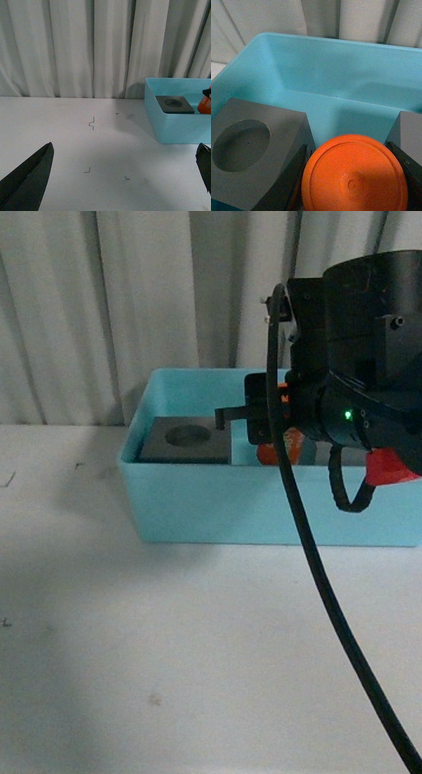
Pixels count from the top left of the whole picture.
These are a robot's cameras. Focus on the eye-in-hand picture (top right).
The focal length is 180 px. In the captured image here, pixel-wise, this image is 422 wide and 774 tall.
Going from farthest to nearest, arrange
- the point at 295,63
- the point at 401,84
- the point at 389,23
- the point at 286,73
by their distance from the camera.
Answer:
the point at 286,73, the point at 295,63, the point at 401,84, the point at 389,23

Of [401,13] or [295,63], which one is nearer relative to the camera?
[401,13]

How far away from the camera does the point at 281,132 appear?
0.16 m

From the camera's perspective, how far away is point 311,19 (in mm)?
244

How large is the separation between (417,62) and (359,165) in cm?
18.0

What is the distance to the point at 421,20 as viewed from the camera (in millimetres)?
184

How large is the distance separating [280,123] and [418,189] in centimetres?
12.9

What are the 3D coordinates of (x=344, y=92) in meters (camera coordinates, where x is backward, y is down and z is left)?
(-0.279, -0.021, -0.046)

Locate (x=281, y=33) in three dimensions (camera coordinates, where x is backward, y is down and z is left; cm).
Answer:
(-26.1, -10.7, 5.1)

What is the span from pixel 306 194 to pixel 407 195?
0.141 ft

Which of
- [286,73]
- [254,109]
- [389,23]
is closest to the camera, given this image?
[254,109]

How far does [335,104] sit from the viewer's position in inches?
11.23

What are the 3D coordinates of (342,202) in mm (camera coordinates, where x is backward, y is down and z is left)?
(-74, 42, -11)

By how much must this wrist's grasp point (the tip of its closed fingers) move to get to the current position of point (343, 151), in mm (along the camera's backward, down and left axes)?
(17, -2, 0)

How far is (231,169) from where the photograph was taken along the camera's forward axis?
14.9 cm

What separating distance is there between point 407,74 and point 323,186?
19.9cm

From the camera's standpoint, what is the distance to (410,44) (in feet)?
0.69

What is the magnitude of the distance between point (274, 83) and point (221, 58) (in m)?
0.17

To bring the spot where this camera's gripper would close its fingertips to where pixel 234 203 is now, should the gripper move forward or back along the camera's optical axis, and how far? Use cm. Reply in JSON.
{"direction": "forward", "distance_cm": 2.8}

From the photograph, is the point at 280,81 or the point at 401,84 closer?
the point at 401,84

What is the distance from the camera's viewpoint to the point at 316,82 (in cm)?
28.3

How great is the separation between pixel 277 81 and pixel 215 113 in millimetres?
122

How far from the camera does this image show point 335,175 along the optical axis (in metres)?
0.08

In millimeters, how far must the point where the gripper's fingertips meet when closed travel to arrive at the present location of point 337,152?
18

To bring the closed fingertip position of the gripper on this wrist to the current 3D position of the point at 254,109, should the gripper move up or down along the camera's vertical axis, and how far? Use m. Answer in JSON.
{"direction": "up", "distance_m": 0.019}

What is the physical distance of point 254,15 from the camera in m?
0.25

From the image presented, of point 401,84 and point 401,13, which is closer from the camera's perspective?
point 401,13
